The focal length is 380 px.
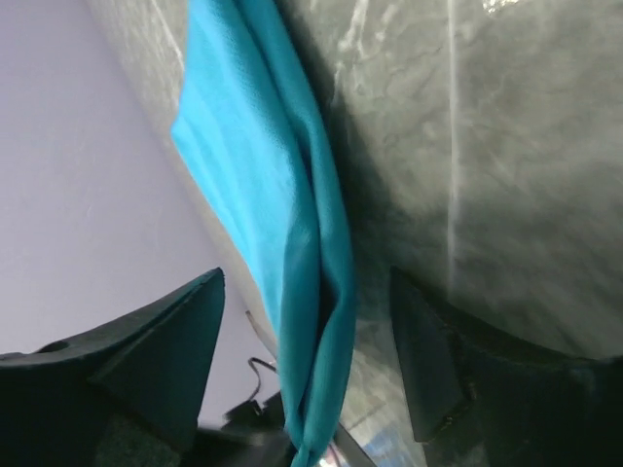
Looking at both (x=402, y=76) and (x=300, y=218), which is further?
(x=300, y=218)

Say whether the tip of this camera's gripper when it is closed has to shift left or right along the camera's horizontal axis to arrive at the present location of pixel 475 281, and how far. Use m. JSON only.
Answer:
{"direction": "right", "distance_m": 0.051}

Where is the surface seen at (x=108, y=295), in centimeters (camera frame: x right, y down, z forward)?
(-41.3, 12.5, 74.5)

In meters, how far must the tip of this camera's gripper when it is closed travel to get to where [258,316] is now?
0.601

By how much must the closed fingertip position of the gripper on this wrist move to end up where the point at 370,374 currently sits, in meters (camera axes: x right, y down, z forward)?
(0.039, 0.076, 0.103)

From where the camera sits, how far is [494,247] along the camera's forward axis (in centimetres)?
9.7

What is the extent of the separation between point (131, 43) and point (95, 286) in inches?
19.13

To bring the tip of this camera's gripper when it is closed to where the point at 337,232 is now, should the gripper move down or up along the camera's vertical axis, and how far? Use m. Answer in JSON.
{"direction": "up", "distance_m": 0.018}

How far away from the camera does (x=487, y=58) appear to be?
74 millimetres

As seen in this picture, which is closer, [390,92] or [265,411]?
[390,92]

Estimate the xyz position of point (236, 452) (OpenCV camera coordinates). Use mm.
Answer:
(-36, 96, 164)

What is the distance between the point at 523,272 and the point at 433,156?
0.037 m

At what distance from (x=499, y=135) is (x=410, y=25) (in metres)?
0.032

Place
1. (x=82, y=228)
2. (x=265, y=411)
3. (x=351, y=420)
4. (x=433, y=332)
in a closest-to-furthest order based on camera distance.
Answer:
(x=433, y=332), (x=351, y=420), (x=265, y=411), (x=82, y=228)

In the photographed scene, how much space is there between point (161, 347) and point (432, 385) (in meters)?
0.066

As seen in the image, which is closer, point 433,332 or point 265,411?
point 433,332

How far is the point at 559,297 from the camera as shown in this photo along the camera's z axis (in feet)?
0.285

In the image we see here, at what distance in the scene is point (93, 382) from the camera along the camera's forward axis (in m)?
0.065

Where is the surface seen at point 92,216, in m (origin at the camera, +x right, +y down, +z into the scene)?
(-0.425, -0.028, 0.714)

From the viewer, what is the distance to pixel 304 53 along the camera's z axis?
0.431ft

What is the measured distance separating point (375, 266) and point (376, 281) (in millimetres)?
10

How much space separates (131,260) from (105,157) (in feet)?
0.665

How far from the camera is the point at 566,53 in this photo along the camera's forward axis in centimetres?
6.2

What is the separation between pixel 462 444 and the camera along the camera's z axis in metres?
0.075

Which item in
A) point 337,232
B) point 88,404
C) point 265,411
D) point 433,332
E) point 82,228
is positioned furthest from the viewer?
point 82,228

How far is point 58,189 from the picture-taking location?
685 millimetres

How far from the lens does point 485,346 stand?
0.076 metres
